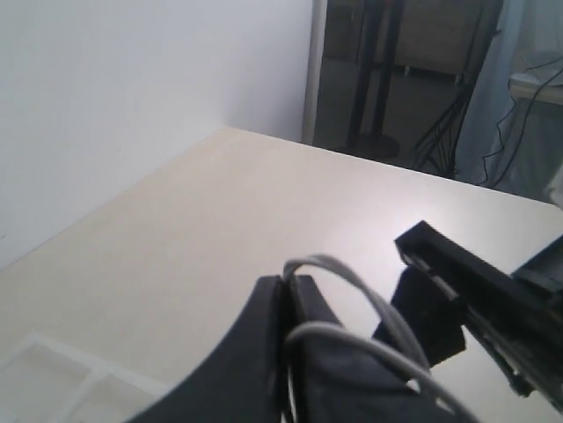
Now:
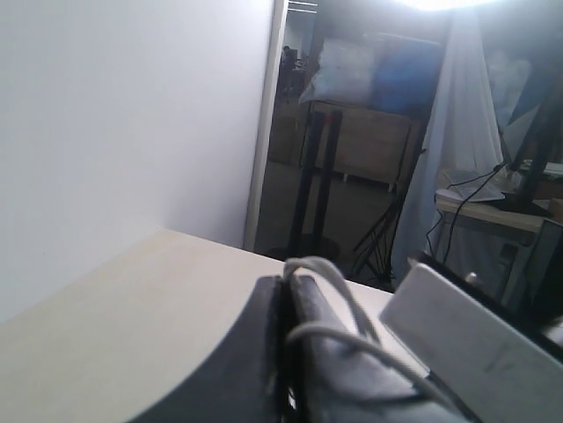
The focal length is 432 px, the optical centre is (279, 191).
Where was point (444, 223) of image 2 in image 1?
[518, 111]
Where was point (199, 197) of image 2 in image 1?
[255, 95]
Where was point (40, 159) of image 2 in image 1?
[102, 57]
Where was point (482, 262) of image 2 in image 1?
[557, 151]
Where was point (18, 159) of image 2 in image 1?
[81, 56]
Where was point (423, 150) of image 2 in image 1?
[498, 31]
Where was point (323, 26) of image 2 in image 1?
out of view
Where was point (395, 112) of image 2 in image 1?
out of view
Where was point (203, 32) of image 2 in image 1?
out of view
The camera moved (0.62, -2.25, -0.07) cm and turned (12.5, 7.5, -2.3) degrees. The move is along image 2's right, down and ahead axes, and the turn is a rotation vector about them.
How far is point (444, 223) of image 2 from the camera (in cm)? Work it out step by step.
Match in image 1: (518, 111)
Lens distortion: small
Corrected for the turn = (518, 111) rotated by (-12.5, -7.5, 2.3) degrees = (447, 216)
Disparity in y = 216 - 223 = -7 px, too small to triangulate
Depth by eye: about 168.5 cm
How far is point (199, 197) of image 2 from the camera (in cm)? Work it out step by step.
Match in image 1: (255, 95)
Lens distortion: small
Corrected for the turn = (255, 95) rotated by (-12.5, -7.5, 2.3) degrees = (201, 188)
Disparity in y = 188 - 197 = -9 px, too small to triangulate
Depth by eye: about 112.5 cm
